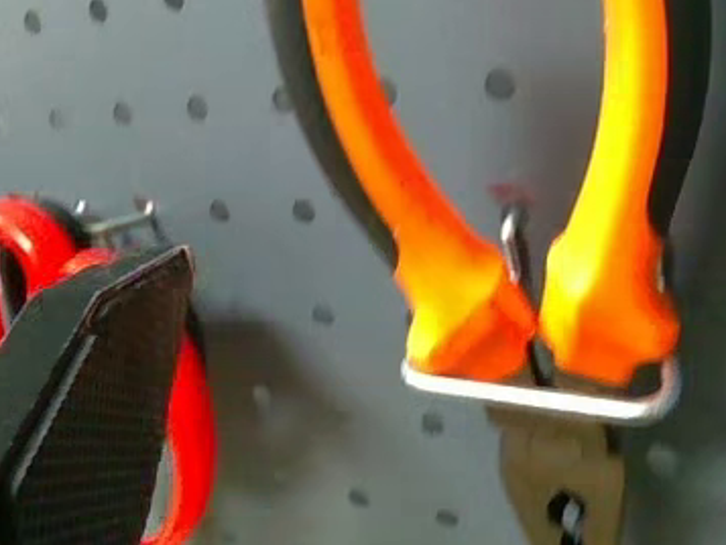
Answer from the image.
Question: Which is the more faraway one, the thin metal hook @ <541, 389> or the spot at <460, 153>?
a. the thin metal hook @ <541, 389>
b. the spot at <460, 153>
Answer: b. the spot at <460, 153>

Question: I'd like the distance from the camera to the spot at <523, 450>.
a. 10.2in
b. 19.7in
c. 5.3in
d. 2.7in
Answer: c. 5.3in

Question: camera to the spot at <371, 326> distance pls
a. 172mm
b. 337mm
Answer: a. 172mm

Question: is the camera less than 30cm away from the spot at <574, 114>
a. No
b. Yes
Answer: b. Yes

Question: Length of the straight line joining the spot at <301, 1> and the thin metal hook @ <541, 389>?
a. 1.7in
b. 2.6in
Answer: b. 2.6in

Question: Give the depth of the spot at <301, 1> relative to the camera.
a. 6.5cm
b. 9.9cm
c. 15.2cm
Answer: b. 9.9cm

